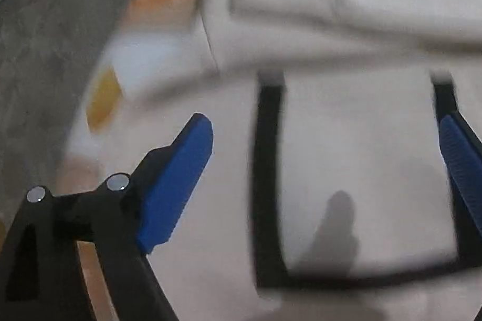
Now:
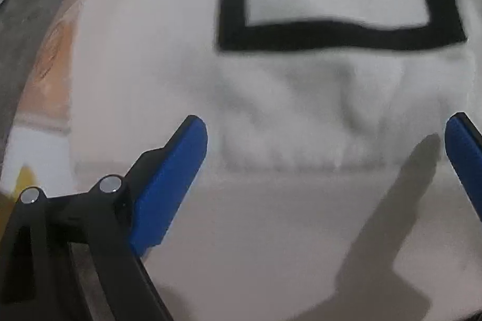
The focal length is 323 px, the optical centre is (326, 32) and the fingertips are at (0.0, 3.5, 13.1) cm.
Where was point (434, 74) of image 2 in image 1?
[456, 302]
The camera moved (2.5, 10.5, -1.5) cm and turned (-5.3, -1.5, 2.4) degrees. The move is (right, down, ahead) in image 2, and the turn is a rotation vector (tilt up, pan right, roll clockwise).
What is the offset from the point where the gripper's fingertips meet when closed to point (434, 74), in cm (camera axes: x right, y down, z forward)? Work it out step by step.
Same point in image 1: (456, 302)
Lens distortion: too large to triangulate
Estimated depth ~ 13.9 cm
Right of the camera ~ 4.9 cm
Down from the camera ~ 1.9 cm
Offset = (right, down, depth) - fingertips = (4.9, 1.9, 13.9) - (0.0, 3.5, 13.1) = (4.9, -1.6, 0.8) cm
Would closing now pinch that exact spot? maybe
